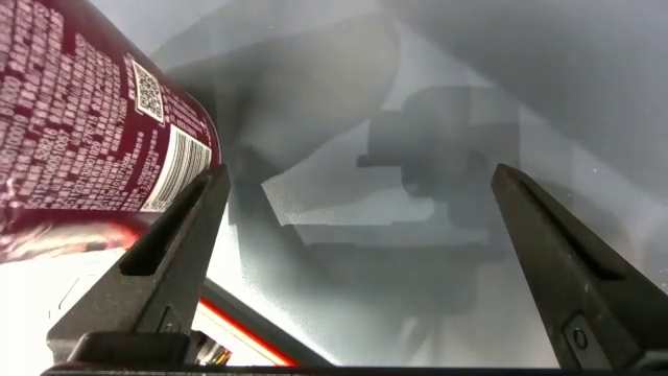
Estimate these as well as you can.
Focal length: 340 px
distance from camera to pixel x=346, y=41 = 144 mm
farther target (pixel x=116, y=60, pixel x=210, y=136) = Pixel x=210, y=136
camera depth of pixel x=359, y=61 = 144 mm
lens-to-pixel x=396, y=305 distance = 148 mm
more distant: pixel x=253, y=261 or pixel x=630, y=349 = Pixel x=253, y=261
